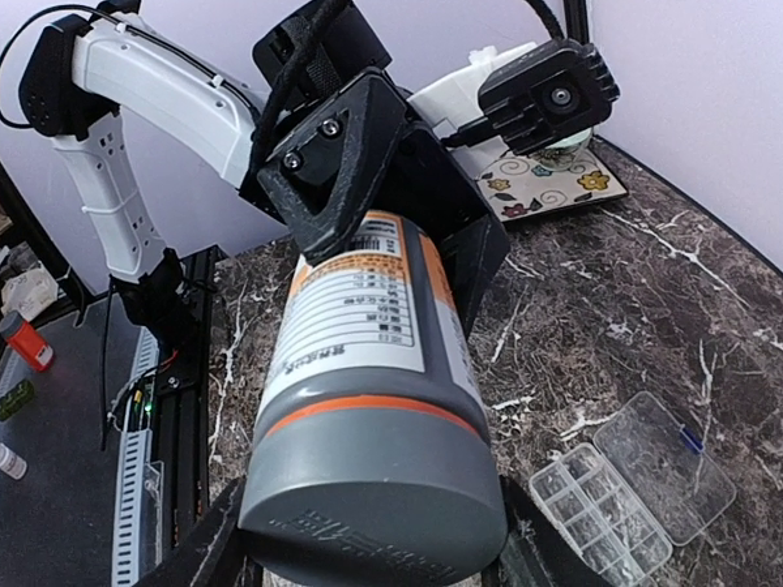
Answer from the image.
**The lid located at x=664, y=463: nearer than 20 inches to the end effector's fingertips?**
Yes.

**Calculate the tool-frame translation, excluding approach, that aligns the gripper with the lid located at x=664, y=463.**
Right by 10.0 inches, down by 7.5 inches.

